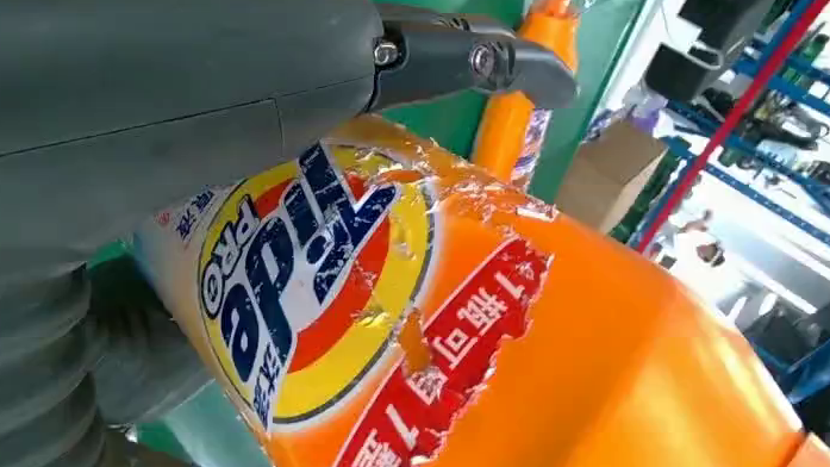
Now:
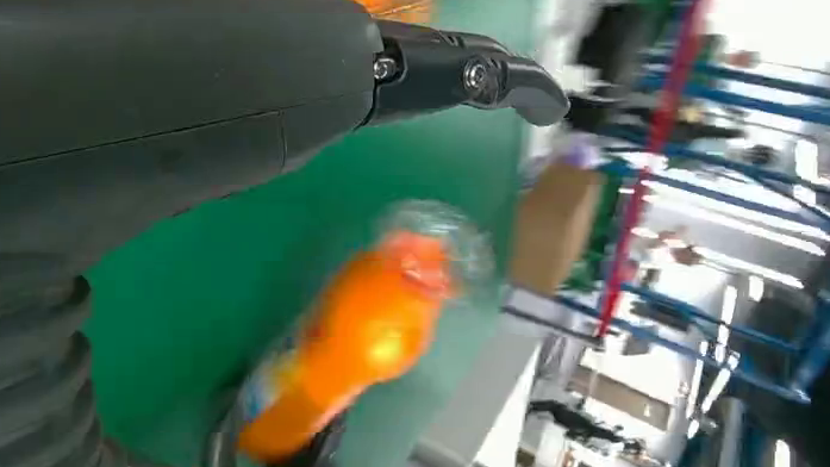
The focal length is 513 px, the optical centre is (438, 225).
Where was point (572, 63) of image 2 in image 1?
[681, 17]
